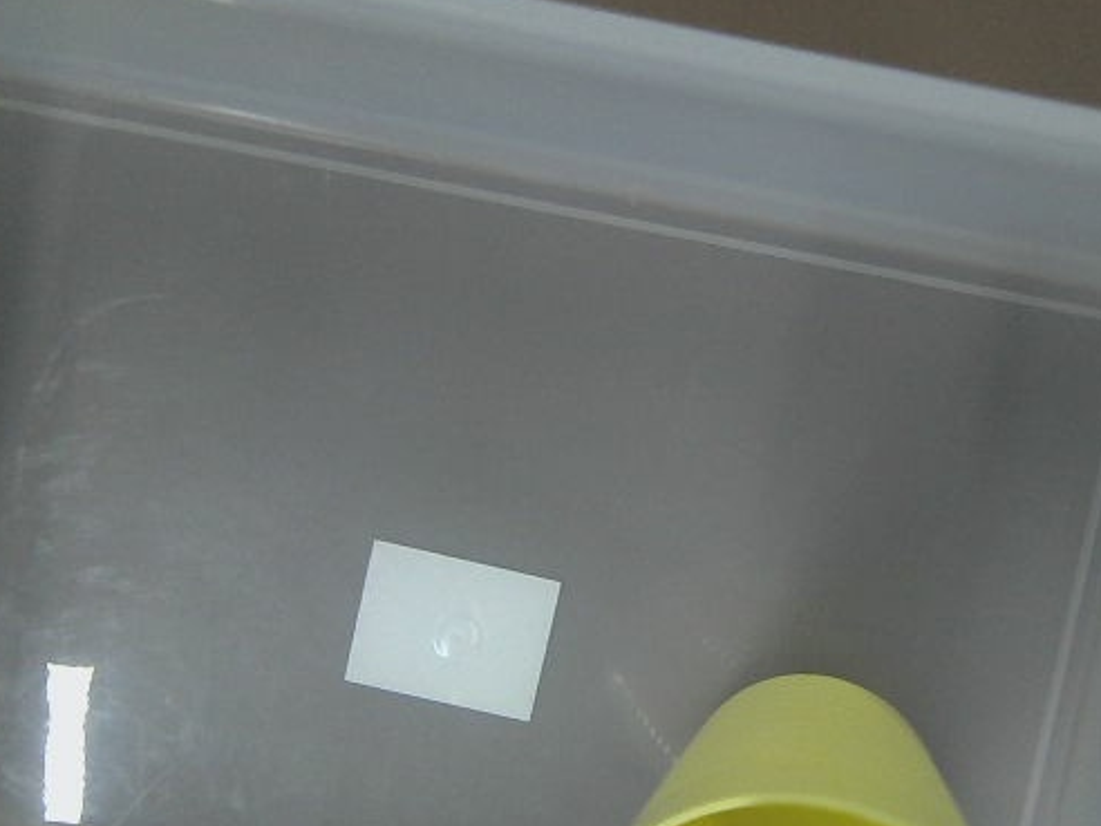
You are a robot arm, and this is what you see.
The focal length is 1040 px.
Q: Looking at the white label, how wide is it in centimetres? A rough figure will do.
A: ~4 centimeters.
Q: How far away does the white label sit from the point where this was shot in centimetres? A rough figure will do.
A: ~25 centimeters.
